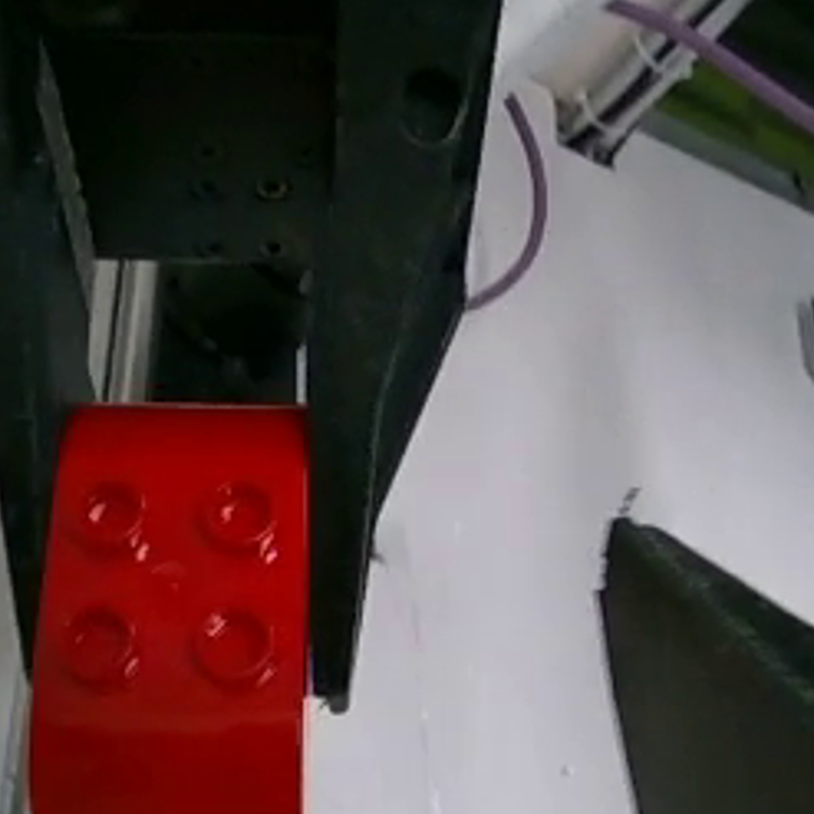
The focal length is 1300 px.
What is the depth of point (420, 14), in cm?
14.6
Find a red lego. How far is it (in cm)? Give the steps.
Pixel: (173, 617)
Edge pixels: (36, 641), (303, 648)
Size in pixels = √((303 − 36)² + (648 − 641)²) = 267 px
True size ≈ 3.1 cm
Depth = focal length × true size / size in pixels = 1300 × 3.1 / 267 = 15.1 cm
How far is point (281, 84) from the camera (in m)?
0.183
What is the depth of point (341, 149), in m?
0.153
